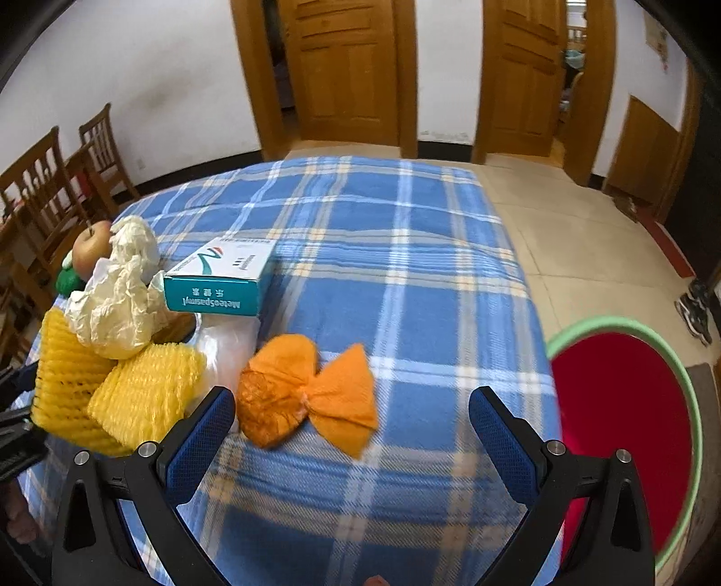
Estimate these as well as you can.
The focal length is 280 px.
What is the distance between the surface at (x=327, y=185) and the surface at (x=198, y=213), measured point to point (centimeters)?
14.7
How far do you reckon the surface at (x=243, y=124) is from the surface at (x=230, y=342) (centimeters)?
183.8
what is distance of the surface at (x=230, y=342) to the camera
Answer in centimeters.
12.7
